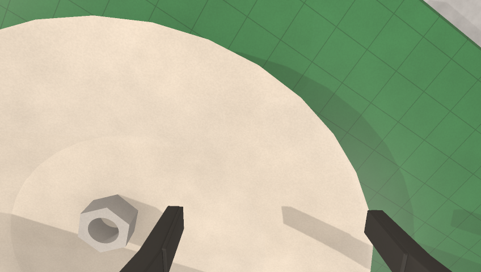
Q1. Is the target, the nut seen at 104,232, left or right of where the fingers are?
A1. left

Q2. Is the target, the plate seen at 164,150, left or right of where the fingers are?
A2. left

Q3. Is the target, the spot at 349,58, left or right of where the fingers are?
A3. right

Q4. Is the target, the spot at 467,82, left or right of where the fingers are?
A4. right

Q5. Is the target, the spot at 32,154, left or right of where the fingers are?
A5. left

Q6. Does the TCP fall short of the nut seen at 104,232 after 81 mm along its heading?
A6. no

